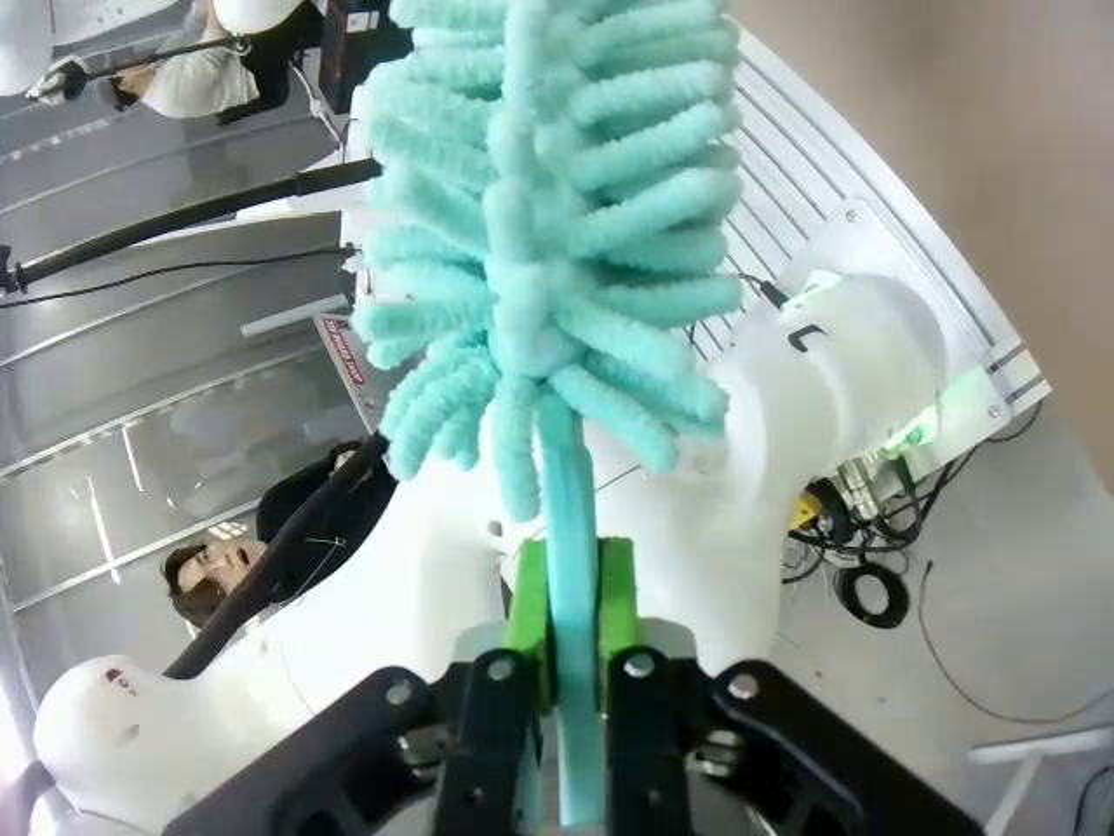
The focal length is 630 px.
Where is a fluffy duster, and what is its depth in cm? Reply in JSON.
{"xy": [542, 229], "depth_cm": 9.9}
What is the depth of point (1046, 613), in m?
1.061
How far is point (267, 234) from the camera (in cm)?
312.5
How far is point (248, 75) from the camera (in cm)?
222.8
